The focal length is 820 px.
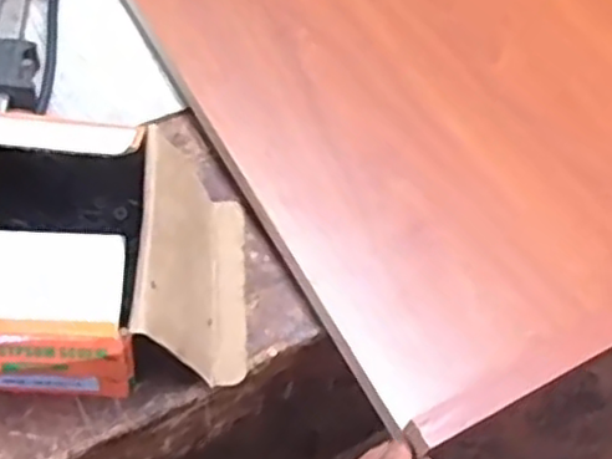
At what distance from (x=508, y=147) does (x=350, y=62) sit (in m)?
0.120

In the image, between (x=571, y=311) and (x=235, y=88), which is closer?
(x=571, y=311)

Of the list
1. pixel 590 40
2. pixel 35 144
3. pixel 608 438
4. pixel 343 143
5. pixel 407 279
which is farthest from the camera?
pixel 608 438

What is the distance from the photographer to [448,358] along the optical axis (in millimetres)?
461

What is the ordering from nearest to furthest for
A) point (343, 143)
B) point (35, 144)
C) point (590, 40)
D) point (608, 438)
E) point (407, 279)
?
1. point (35, 144)
2. point (407, 279)
3. point (343, 143)
4. point (590, 40)
5. point (608, 438)

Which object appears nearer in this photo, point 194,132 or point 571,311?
point 571,311

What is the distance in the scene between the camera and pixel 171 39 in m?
0.552

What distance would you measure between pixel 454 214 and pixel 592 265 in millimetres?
89

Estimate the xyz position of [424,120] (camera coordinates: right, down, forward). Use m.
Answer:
(0.079, -0.072, 0.553)

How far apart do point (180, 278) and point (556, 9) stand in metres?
0.359

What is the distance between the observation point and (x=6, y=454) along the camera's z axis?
16.52 inches

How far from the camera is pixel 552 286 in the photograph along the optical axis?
1.634ft

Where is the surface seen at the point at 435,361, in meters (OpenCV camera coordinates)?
(0.073, 0.074, 0.461)

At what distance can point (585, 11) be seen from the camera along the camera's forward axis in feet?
2.025

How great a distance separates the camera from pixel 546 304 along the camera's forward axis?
1.606ft

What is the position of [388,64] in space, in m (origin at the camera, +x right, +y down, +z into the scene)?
(0.056, -0.112, 0.569)

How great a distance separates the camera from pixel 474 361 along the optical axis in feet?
1.512

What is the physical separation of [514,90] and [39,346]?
1.169ft

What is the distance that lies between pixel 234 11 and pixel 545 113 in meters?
0.222

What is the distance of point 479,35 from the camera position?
58.8cm

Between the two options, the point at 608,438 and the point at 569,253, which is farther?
the point at 608,438

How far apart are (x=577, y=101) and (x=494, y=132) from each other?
2.54 inches

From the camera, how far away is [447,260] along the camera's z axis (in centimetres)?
49.9
